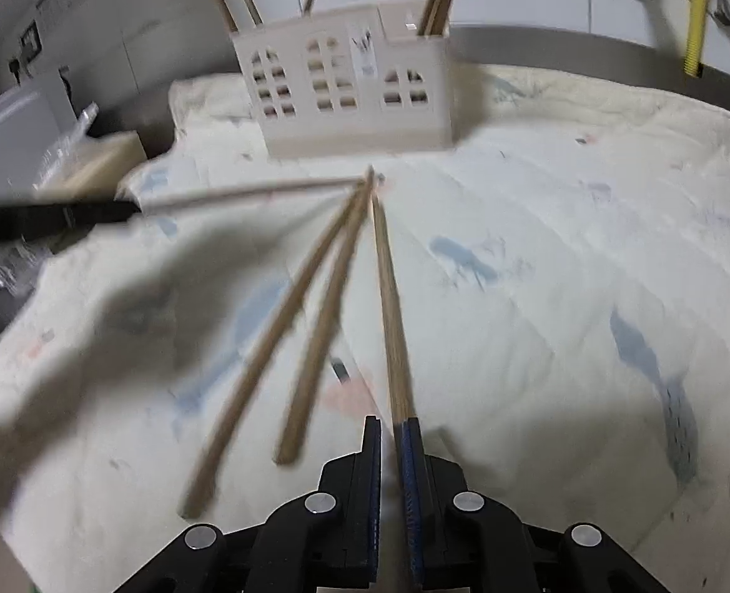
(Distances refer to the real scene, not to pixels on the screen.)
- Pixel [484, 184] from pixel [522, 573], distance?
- 10.3 inches
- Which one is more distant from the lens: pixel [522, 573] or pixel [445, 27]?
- pixel [445, 27]
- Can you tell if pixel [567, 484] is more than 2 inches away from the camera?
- yes
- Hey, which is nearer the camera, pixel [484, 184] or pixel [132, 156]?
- pixel [484, 184]
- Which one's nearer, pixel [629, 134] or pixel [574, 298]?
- pixel [574, 298]
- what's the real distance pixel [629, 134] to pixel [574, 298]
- 10.8 inches
